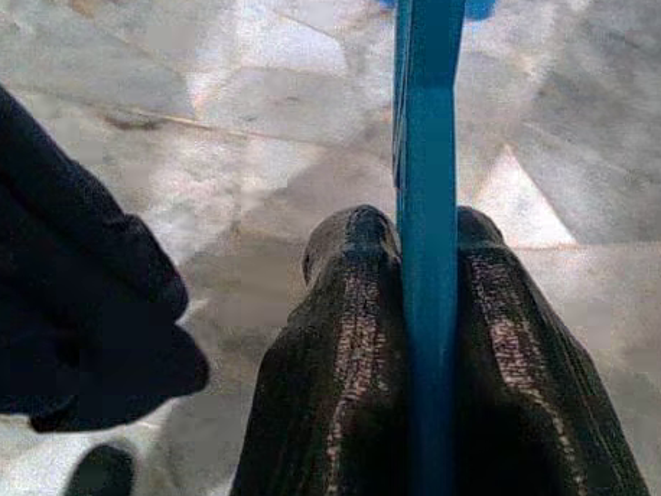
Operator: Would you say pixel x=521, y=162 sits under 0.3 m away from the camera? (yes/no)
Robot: No
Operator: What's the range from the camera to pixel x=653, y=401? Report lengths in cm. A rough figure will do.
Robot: 69 cm
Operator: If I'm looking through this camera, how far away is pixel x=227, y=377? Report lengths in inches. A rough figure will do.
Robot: 28 in
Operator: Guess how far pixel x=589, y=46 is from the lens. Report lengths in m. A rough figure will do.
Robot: 0.87 m
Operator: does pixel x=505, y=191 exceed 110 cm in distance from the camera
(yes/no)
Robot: No
